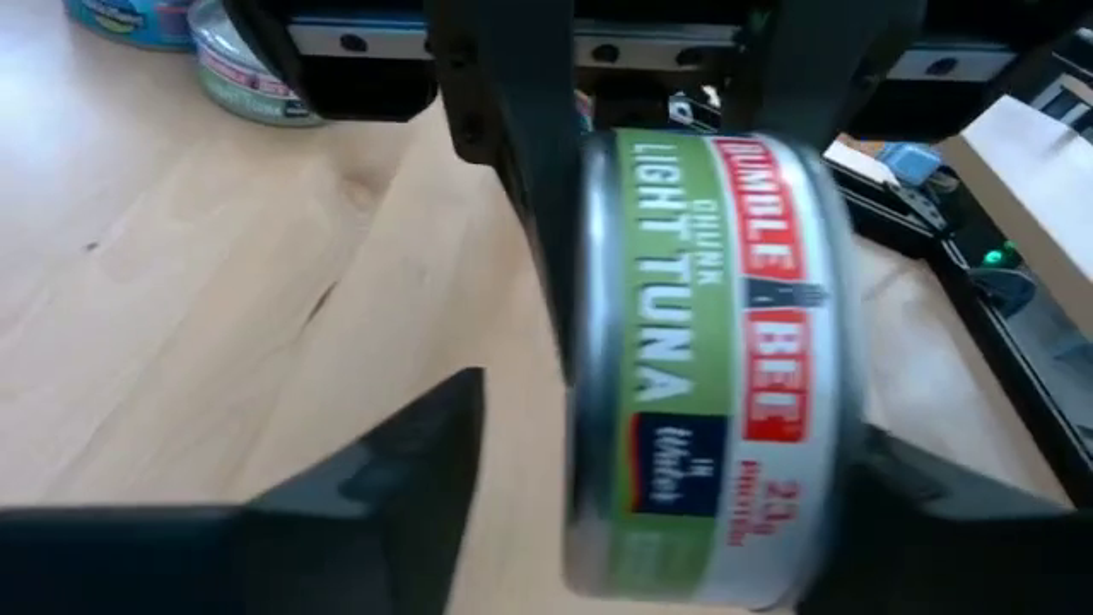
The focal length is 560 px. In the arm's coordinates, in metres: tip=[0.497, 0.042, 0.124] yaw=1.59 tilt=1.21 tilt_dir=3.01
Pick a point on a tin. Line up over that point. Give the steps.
Tin: pixel (709, 357)
Where the gripper would land: (601, 402)
Offset right in the picture ≈ -0.003 m
Offset up in the picture ≈ -0.019 m, after correcting for the viewing angle (in raw pixels, the point is above the landing spot)
Picture right, in the arm's axes = (cos(yaw), sin(yaw)) = (cos(1.59), sin(1.59)) = (-0.019, 1.000)
Picture up, in the arm's axes = (-sin(yaw), cos(yaw)) = (-1.000, -0.019)
Move = offset right × picture right + offset up × picture up = -0.003 × (-0.019, 1.000) + (-0.019) × (-1.000, -0.019) = (0.019, -0.003) m
Target = tip + move = (0.497, 0.042) + (0.019, -0.003) = (0.516, 0.039) m
Distance to move = √(0.019² + (-0.003)²) = 0.019 m
Already lined up (within 0.02 m)? 0.019 < 0.02, so yes
